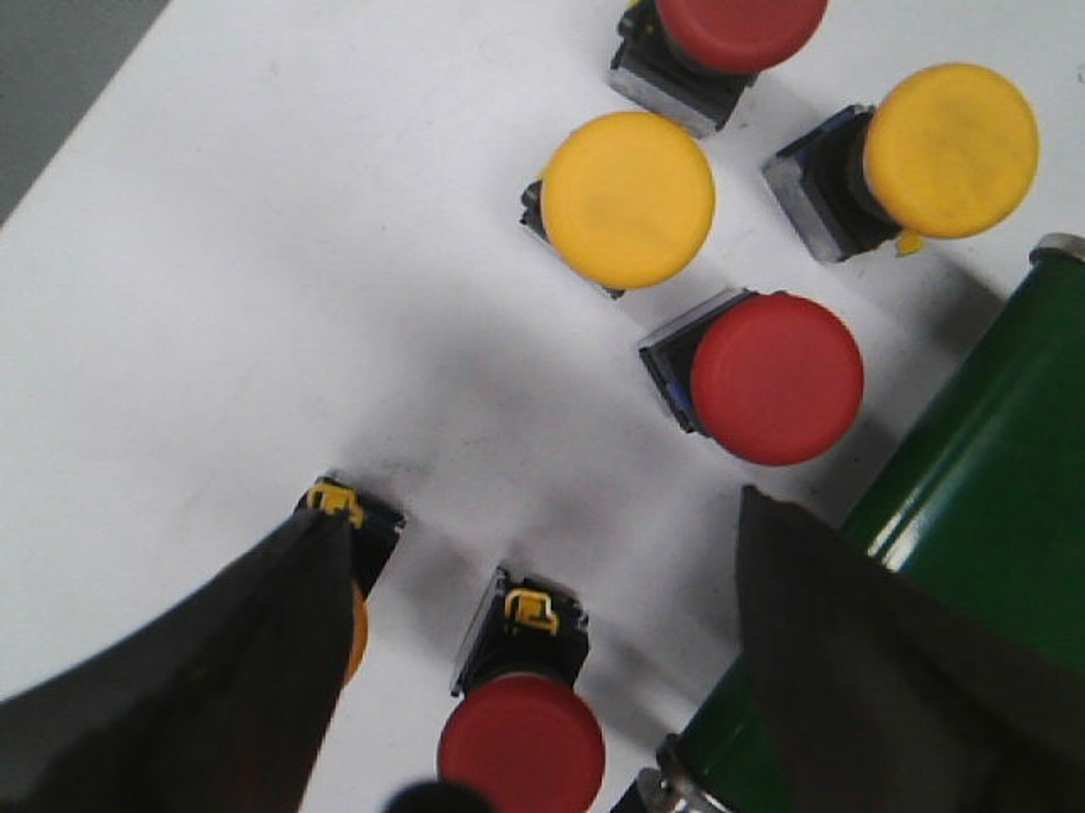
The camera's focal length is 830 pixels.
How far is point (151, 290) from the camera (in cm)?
25.3
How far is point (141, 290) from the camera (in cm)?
25.3
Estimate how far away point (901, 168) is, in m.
0.184
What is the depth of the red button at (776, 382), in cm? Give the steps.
Physical size ≈ 3.8 cm
Endpoints: (776, 293), (776, 463)
Size in the image = 463 − 293 = 170 px
Depth = focal length × physical size ÷ size in the image = 830 × 3.8 ÷ 170 = 18.6 cm
